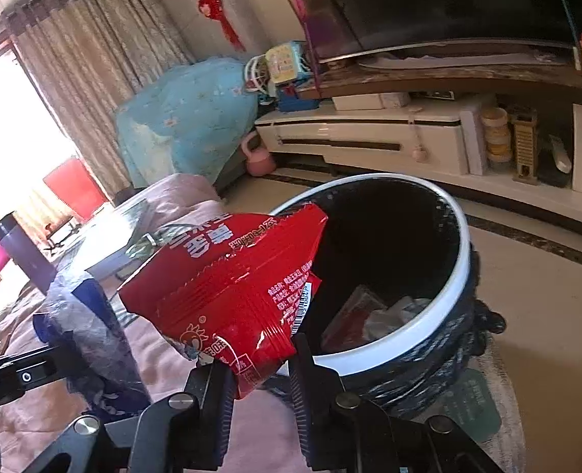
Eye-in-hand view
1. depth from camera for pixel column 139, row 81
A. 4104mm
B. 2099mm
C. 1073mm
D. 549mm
B.
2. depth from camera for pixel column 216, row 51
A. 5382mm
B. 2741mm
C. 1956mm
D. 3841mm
C.
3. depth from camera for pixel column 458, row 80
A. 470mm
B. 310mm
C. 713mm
C.
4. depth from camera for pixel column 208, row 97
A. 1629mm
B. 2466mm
A.
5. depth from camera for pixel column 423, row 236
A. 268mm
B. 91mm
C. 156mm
A.
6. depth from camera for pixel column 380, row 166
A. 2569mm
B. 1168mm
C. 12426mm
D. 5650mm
B.
